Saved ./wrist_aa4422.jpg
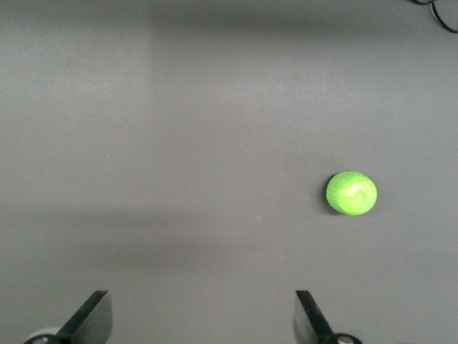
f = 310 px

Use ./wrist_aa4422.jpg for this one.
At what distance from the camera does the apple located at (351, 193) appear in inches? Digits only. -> 18.9
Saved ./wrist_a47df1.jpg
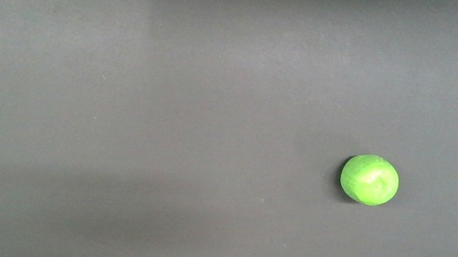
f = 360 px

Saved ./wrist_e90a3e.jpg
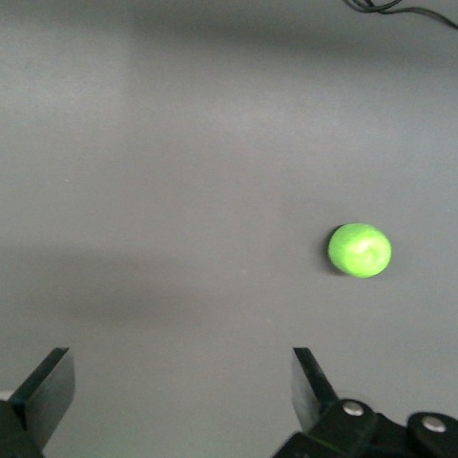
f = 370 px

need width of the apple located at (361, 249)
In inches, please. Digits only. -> 3.2
